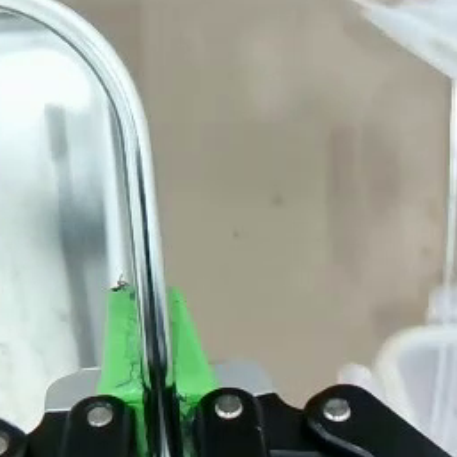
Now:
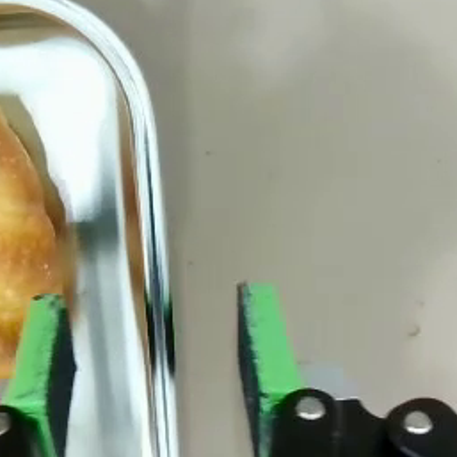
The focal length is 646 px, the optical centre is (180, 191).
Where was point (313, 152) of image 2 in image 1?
[202, 88]
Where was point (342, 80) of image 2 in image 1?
[215, 46]
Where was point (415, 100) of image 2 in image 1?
[259, 54]
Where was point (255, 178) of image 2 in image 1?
[169, 106]
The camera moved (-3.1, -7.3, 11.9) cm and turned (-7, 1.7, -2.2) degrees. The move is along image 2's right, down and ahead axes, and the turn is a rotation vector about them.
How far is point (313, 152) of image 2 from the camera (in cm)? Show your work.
In image 1: (202, 88)
Lens distortion: small
Without the rotation = (202, 88) rotated by (7, -1.7, 2.2) degrees = (189, 6)
Parallax in y = 6 - 152 = -146 px
Pixels from centre = 6 - 191 = -185 px
Depth = (focal length · move down - pixels from centre · move ahead) / parallax = (646 · (-7.3) - (-185) · 11.9) / (-146) = (-4715.8 - (-2201.5)) / (-146) = -2514.3 / (-146) = 17.2 cm
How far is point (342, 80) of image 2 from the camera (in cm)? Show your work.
In image 1: (215, 46)
Lens distortion: too large to triangulate
Estimated depth ≈ 16.4 cm
